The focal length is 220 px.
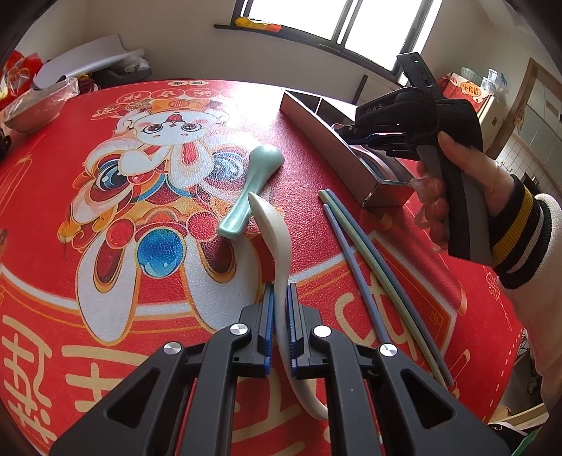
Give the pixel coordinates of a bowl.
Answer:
(31, 105)

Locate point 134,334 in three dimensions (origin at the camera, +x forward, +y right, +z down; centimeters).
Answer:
(9.1, -8.1, 5.6)

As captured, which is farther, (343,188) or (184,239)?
(343,188)

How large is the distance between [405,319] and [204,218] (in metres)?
0.17

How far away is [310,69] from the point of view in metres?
1.06

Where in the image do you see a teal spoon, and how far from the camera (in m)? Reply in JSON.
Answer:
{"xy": [256, 179], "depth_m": 0.186}

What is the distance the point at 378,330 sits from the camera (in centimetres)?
12.9

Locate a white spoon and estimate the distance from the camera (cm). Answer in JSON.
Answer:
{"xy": [277, 239], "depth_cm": 12.8}

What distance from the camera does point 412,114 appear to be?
13.1 centimetres

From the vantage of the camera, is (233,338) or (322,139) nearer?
(233,338)

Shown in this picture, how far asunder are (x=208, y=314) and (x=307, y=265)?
7.7cm

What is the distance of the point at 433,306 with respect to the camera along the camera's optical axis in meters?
0.16

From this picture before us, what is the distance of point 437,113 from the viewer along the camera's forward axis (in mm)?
117

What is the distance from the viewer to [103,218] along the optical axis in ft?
0.42

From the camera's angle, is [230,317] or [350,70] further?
[350,70]

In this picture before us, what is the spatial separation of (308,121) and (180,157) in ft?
0.61

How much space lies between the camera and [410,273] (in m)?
0.18

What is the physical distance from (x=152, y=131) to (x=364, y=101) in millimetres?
1617

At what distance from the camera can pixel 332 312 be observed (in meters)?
0.13

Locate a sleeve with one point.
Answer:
[519,228]

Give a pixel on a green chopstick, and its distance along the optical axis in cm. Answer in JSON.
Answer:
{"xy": [379, 270], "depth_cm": 16.1}

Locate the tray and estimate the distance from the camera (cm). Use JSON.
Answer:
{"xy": [316, 116], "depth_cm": 26.0}

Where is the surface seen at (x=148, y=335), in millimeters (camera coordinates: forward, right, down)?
(94, -72, 57)
